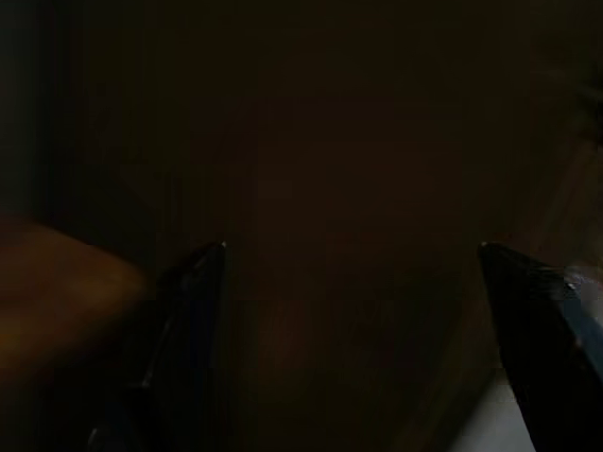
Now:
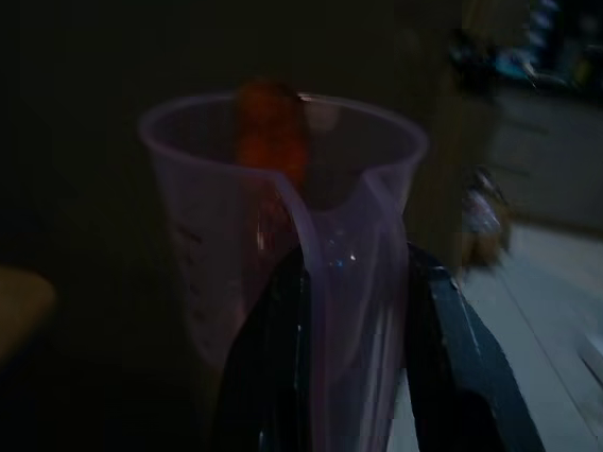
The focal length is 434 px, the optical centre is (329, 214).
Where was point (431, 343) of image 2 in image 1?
on the gripper
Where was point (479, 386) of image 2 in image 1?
on the gripper
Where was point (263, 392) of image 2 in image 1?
on the gripper
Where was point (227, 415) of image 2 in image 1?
on the gripper
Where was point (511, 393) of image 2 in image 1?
on the gripper
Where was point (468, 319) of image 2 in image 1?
on the gripper
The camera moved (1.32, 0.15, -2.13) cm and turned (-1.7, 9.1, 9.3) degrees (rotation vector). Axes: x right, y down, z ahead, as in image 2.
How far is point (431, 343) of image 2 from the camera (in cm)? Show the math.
Match in image 1: it moves with the camera, so can't triangulate
Depth by eye ≈ 7.5 cm
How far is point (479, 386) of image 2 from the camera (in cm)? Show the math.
Match in image 1: it moves with the camera, so can't triangulate
Depth by eye ≈ 6.5 cm
